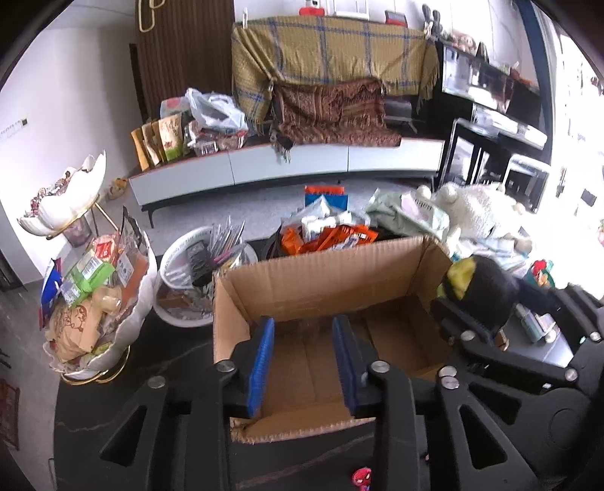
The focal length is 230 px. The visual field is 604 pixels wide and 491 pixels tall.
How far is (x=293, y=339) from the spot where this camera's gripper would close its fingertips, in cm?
18.9

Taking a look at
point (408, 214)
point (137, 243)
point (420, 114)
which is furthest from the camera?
point (420, 114)

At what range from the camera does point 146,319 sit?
0.35m

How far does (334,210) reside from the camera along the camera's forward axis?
1.176ft

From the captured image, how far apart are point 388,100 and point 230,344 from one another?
159.5 centimetres

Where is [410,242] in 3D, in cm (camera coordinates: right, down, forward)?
(11.5, -2.2, 22.8)

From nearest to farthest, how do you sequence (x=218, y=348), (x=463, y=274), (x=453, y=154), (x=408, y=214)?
(x=463, y=274) → (x=218, y=348) → (x=408, y=214) → (x=453, y=154)

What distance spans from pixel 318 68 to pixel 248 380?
1458 mm

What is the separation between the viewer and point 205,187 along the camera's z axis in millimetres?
1199

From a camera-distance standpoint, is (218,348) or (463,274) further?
(218,348)

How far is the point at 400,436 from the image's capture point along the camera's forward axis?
4.6 centimetres

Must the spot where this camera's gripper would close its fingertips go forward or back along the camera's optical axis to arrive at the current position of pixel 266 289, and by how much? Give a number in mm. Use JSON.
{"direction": "forward", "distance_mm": 97}

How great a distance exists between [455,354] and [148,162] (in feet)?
5.09

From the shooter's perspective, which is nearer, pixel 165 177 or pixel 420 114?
pixel 165 177

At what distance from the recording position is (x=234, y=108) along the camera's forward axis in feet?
3.45

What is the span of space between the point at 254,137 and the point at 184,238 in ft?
3.40

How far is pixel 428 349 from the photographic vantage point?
0.848 feet

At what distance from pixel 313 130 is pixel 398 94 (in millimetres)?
636

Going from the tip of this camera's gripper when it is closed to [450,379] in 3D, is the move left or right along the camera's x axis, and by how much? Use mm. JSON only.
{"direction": "right", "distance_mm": 54}

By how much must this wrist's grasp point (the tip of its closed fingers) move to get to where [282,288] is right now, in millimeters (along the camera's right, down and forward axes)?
(-19, -9, 99)

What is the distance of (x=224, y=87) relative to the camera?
3.596 ft

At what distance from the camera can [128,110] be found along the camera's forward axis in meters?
2.02

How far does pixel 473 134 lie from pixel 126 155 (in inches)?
150.47

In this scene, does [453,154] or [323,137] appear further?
[453,154]

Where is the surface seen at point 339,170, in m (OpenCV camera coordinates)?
(0.210, -0.522, 1.245)

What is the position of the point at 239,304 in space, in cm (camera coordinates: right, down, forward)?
(-6.4, 4.4, 23.1)

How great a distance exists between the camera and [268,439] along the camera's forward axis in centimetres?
11.1
